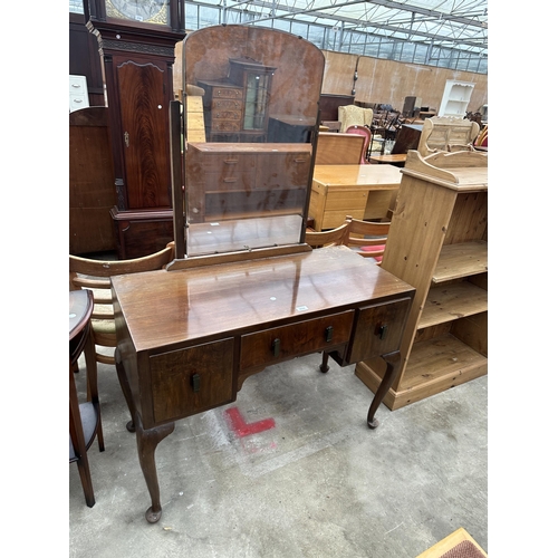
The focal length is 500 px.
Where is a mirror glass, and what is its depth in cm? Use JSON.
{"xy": [248, 137], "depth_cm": 154.1}
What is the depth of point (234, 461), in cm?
169.2
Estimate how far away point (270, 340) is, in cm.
137.6
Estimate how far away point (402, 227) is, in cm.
184.4
